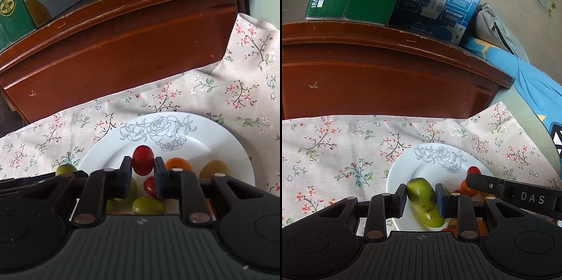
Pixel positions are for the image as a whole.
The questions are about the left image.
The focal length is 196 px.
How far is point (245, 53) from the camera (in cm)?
22.8
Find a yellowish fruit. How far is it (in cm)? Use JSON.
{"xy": [214, 168], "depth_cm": 16.8}
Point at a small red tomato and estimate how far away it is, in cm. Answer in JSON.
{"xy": [142, 160], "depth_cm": 13.5}
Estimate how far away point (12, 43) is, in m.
0.23
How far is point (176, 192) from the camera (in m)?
0.09
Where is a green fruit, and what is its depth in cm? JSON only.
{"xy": [148, 205], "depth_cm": 16.6}
